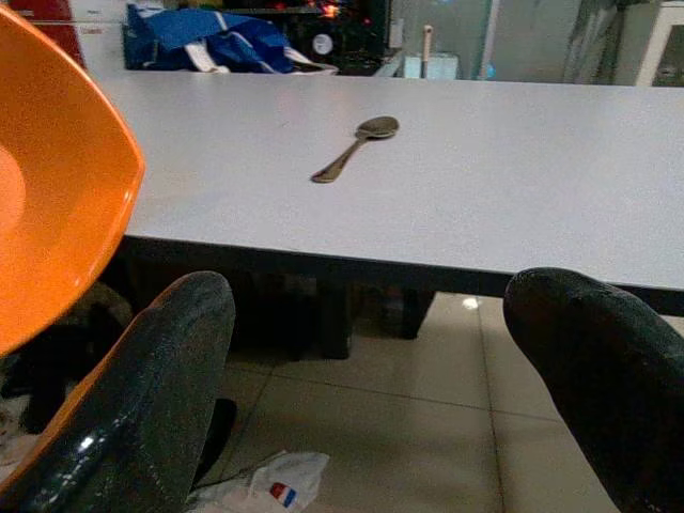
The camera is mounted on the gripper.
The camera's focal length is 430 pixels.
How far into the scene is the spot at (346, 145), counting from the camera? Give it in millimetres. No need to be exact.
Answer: Estimated at 449 mm.
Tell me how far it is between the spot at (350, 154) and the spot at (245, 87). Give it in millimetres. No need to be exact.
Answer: Roughly 444 mm.
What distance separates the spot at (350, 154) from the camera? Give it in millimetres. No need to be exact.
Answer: The spot at (350, 154) sits about 420 mm away.
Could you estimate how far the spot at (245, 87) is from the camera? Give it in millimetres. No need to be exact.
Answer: Maybe 774 mm.
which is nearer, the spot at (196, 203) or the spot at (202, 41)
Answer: The spot at (196, 203) is closest.
